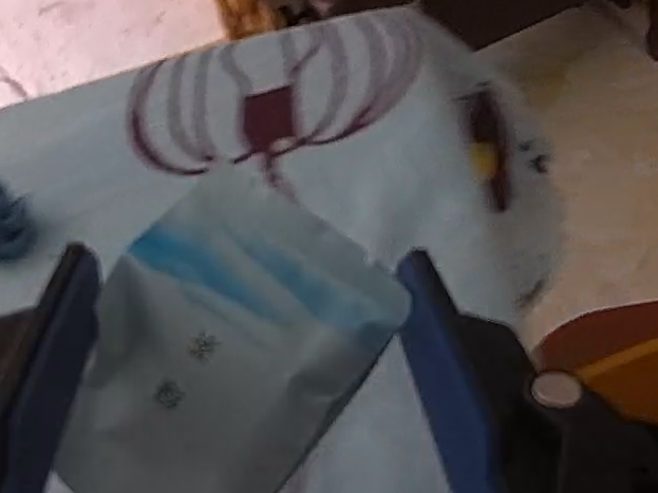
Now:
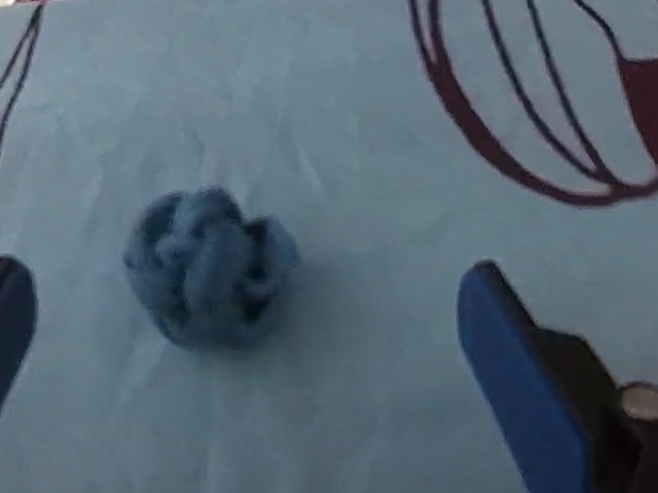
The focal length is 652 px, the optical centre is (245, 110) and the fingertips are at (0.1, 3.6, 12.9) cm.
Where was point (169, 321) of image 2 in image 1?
out of view
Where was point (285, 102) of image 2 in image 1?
[59, 149]
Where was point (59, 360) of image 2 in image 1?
out of view
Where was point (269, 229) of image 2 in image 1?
[22, 201]
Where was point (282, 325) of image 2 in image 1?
[30, 249]
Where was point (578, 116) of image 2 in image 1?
[208, 131]
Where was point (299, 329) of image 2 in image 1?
[38, 251]
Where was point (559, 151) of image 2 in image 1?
[187, 151]
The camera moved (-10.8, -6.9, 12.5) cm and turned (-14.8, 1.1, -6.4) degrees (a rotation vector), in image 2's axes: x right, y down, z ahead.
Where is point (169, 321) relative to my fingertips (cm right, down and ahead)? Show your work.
In image 1: out of view, so can't triangulate
Depth by eye ≈ 13.5 cm
Right of the camera ≈ -1.6 cm
Down from the camera ≈ 4.6 cm
From the fingertips = (right, down, depth) − fingertips = (-1.6, 4.6, 13.5) − (0.1, 3.6, 12.9) = (-1.7, 1.0, 0.6) cm
Is that point where the fingertips would close? maybe
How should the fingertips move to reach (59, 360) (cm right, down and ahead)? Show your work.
In image 1: out of view, so can't triangulate
Depth by eye ≈ 14.8 cm
Right of the camera ≈ -4.6 cm
Down from the camera ≈ 6.2 cm
From the fingertips = (right, down, depth) − fingertips = (-4.6, 6.2, 14.8) − (0.1, 3.6, 12.9) = (-4.7, 2.6, 1.9) cm
Is that point where the fingertips would close? no
